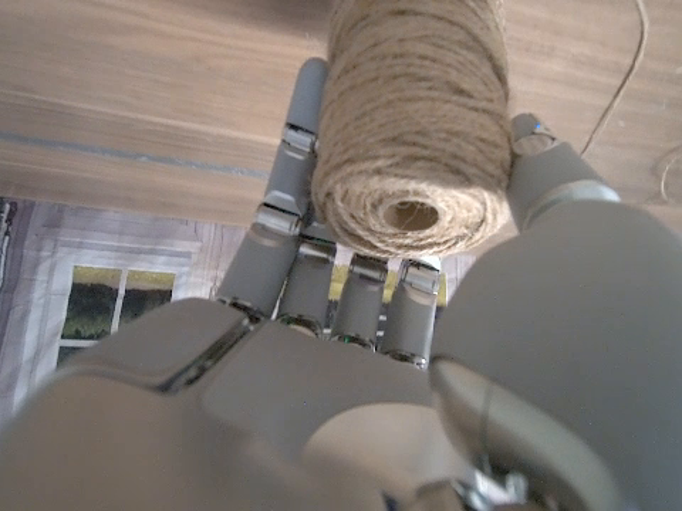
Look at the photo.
Estimate the distance from the camera to the point at <563, 19>.
about 5.3 in
Find the distance between the point at <659, 22> and the camera.
about 4.9 in
What is the distance between the camera and the point at <67, 71>?
about 9.0 in
Camera distance of the point at <563, 30>?
about 5.4 in
Along the viewing direction, how far away is the point at <205, 135>?
about 10.5 in
Estimate the true distance between the point at <659, 22> and the point at <563, 19>.
about 1.6 in
i need the depth for the point at <154, 186>
about 14.4 in
